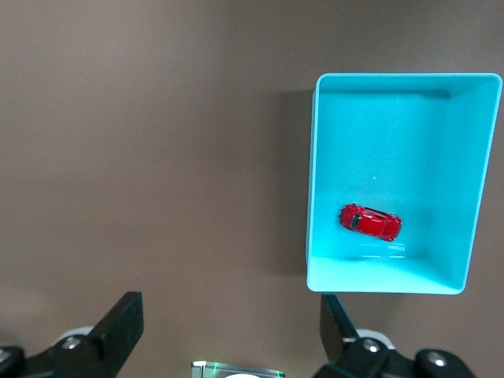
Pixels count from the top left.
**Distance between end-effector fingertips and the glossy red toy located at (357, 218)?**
39 cm

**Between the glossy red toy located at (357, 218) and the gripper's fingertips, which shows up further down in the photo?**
the gripper's fingertips

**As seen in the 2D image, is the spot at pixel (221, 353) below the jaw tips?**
yes

